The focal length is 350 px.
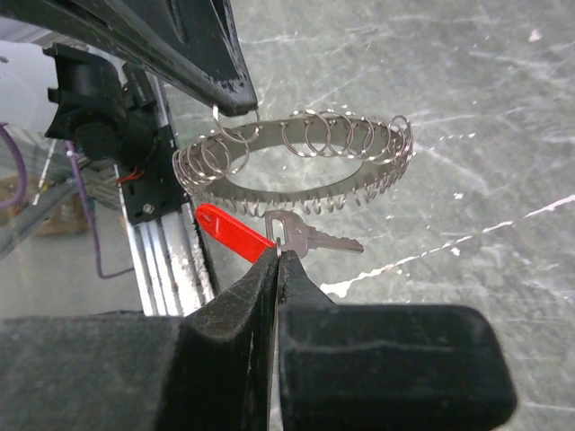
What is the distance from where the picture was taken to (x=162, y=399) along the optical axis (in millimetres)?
33

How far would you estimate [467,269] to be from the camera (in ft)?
1.169

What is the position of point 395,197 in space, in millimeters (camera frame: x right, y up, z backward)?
(111, 17, -386)

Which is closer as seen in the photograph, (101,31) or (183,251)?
(101,31)

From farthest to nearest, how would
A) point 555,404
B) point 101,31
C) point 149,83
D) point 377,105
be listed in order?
point 149,83, point 377,105, point 555,404, point 101,31

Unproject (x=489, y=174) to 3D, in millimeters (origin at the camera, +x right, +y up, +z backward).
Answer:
(206, 41, -371)

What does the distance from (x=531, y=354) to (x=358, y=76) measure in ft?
1.135

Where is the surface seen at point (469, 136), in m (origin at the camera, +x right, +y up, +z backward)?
(0.191, 0.083, -0.384)

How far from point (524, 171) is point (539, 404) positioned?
22.5cm

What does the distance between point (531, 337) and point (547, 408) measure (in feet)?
0.202

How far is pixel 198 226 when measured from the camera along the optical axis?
16.95 inches

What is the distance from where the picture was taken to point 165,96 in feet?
1.570

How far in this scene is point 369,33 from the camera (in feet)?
1.425

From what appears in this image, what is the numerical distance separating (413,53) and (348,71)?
79mm

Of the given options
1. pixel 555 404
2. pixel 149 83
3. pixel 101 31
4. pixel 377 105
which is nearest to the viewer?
pixel 101 31

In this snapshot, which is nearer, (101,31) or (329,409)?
(329,409)

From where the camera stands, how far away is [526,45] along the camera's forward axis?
391mm

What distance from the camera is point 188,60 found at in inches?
5.44

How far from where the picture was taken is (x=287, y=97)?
43.9cm

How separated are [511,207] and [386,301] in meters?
0.160

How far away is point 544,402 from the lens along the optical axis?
0.320 meters

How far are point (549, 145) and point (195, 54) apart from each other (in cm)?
38.0
